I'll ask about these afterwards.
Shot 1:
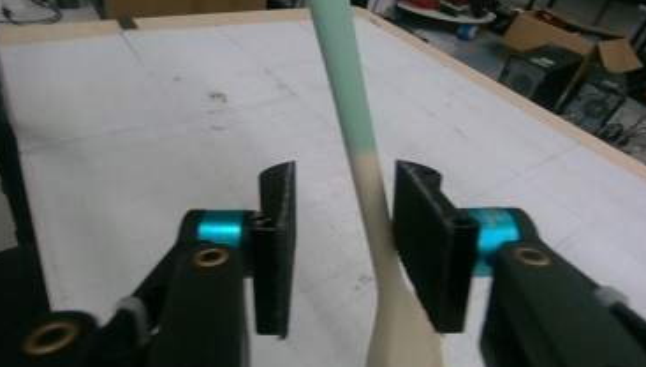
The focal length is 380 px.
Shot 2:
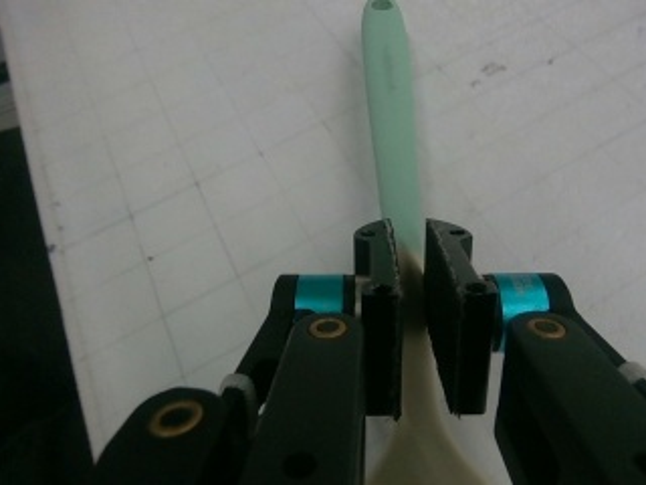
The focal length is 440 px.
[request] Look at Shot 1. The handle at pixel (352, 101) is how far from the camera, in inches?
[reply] 3.2 inches.
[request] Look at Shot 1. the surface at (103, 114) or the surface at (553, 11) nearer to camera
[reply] The surface at (103, 114).
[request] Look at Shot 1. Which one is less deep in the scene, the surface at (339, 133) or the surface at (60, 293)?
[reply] The surface at (60, 293).
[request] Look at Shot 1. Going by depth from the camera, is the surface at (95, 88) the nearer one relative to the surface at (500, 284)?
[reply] No.
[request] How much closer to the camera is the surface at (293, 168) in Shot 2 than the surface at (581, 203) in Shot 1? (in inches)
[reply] 8.0 inches.
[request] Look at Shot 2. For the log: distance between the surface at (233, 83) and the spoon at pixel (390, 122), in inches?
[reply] 2.6 inches.
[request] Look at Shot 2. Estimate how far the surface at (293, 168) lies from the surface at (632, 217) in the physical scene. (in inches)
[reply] 4.1 inches.
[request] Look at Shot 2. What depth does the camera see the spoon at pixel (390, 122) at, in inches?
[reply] 5.6 inches.
